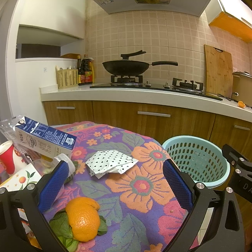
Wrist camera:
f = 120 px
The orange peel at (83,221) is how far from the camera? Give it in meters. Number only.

0.10

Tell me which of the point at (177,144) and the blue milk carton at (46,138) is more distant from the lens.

point at (177,144)

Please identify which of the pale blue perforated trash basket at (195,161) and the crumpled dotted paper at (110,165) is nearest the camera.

crumpled dotted paper

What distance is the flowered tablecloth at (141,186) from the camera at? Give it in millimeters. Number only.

185

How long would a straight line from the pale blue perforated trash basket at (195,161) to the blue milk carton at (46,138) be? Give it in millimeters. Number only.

552

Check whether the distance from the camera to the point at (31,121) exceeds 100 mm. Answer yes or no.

Yes

